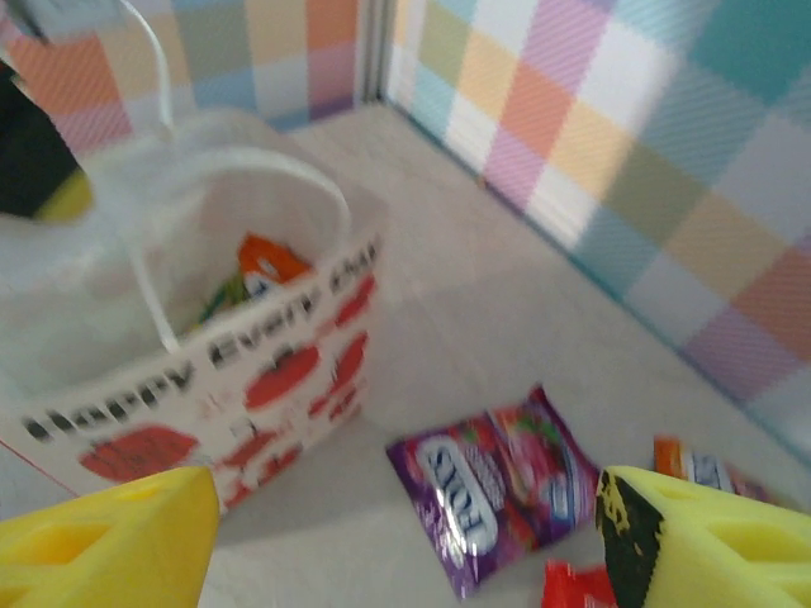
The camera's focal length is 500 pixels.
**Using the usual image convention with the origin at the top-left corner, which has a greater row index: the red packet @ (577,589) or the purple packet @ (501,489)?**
The red packet.

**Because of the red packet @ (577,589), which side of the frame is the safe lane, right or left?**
Left.

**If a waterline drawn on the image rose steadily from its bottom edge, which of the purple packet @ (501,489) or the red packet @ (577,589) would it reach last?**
The purple packet.

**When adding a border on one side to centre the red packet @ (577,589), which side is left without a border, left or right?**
Left.

